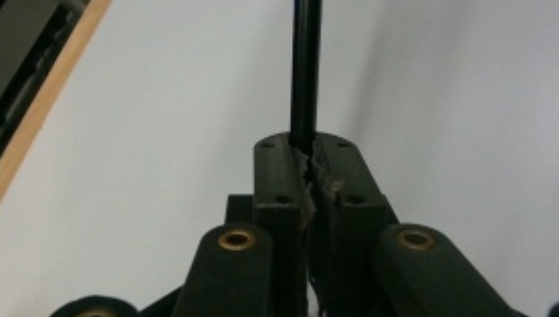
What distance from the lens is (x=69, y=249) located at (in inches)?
11.01

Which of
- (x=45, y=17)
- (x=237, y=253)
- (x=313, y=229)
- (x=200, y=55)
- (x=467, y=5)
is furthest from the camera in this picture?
(x=45, y=17)

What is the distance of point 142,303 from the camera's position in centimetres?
22.7

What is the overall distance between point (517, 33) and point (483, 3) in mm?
25

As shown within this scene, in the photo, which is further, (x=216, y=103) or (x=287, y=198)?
(x=216, y=103)

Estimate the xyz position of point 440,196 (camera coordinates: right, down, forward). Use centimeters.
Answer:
(6.3, 1.5, 17.6)

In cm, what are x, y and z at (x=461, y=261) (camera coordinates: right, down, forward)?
(2.8, 1.6, 7.0)

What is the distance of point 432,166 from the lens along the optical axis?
0.601ft

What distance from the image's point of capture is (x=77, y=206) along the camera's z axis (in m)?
0.297

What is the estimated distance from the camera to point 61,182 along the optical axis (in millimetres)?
321

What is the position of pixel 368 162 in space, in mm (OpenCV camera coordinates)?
(40, 2, 199)

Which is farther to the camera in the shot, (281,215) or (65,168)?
(65,168)

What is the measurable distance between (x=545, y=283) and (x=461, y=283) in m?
0.103

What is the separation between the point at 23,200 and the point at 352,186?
33.4cm

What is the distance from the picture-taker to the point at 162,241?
24.1 cm

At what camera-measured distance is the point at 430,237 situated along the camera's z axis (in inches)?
2.99

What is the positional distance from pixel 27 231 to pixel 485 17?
12.78 inches

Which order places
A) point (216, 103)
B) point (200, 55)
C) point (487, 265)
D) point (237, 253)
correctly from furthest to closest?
point (200, 55) > point (216, 103) > point (487, 265) > point (237, 253)

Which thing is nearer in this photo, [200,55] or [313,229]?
[313,229]

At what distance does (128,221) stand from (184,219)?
46 mm

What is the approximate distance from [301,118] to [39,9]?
6.023 feet

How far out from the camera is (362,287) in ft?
0.274

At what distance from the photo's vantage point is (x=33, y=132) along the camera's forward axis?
1.410ft
